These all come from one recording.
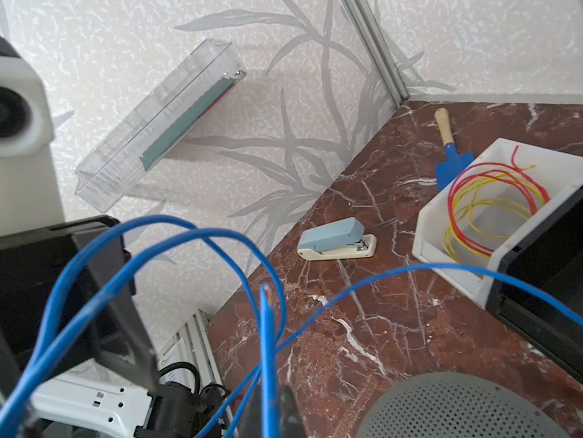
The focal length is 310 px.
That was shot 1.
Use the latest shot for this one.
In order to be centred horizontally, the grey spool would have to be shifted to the left.
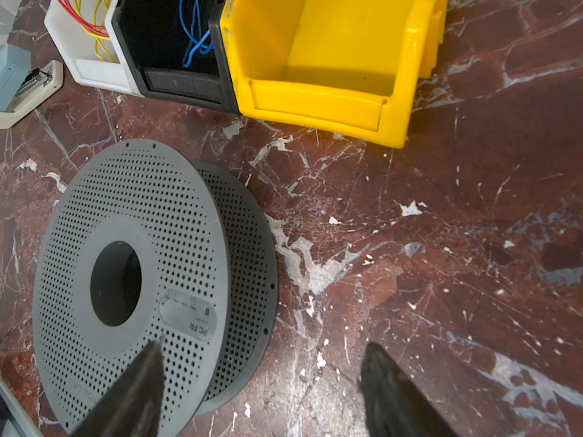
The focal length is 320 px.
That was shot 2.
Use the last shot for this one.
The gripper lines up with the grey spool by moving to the left.
